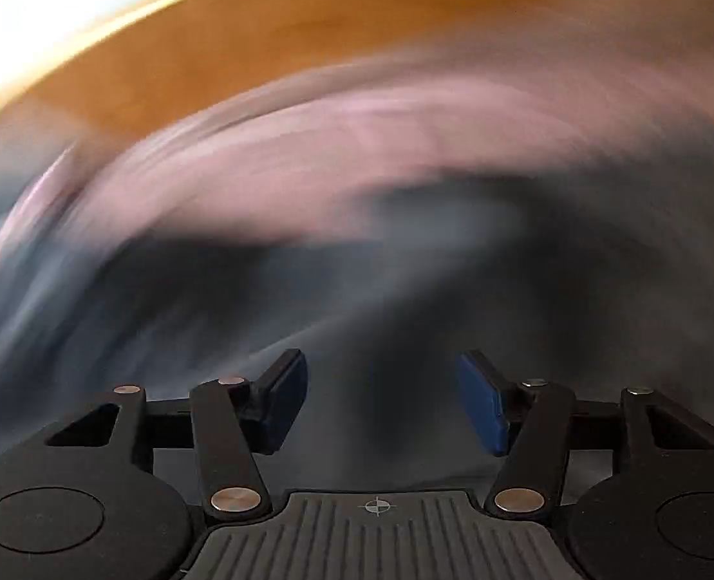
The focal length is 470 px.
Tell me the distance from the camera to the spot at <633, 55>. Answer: 498 millimetres
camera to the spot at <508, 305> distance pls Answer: 310 millimetres
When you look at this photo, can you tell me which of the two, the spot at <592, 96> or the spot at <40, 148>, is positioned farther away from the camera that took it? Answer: the spot at <40, 148>
